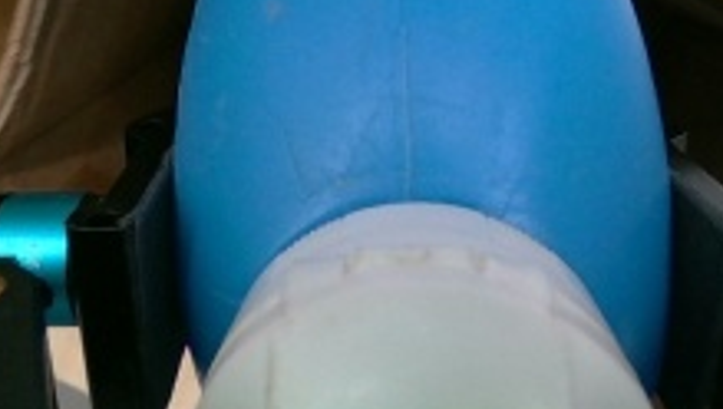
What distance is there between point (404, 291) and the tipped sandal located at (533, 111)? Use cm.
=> no tipped sandal in this image
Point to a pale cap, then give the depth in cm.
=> (427, 407), 5.4 cm
